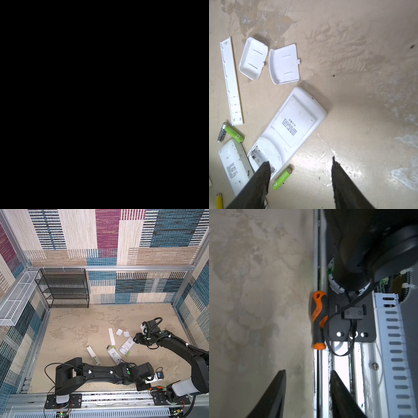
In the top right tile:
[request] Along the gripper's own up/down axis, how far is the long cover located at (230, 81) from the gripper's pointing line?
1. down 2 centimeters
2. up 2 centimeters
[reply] 2
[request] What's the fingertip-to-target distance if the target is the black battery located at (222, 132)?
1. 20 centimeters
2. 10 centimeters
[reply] 1
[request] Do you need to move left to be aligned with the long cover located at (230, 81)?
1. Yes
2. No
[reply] 1
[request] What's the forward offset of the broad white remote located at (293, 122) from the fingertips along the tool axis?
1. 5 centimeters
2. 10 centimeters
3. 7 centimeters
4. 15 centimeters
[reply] 3
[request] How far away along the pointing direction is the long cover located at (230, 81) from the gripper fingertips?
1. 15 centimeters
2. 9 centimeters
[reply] 1
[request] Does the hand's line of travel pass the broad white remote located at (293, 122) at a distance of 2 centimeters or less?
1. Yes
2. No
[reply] 1
